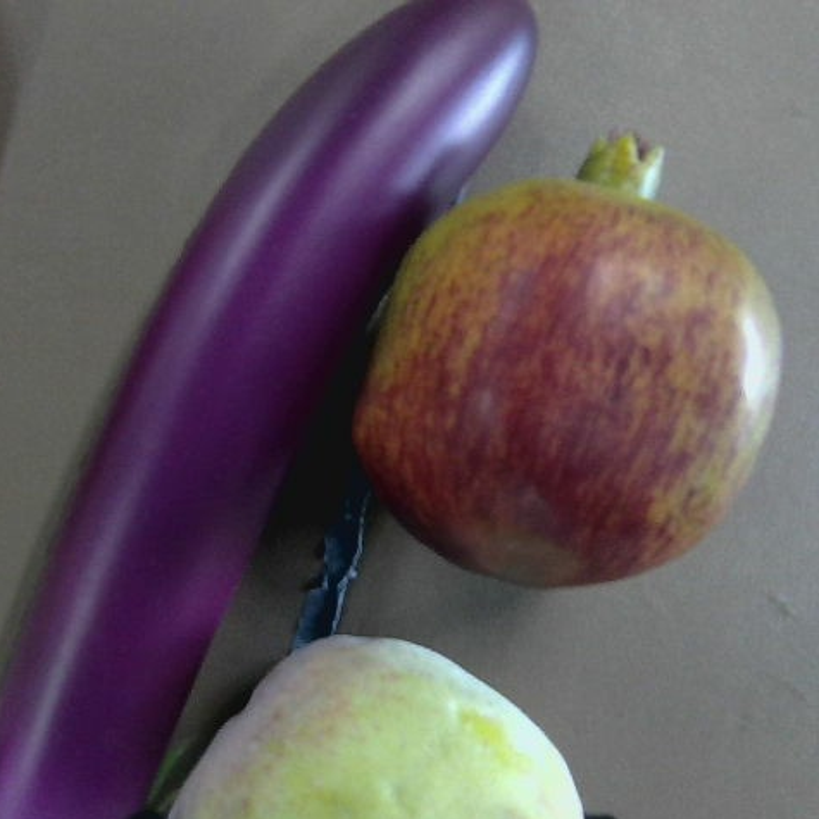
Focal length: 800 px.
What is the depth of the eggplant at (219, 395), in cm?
16.7
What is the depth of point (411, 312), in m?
0.14
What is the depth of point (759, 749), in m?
0.19
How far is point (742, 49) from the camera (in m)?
0.20
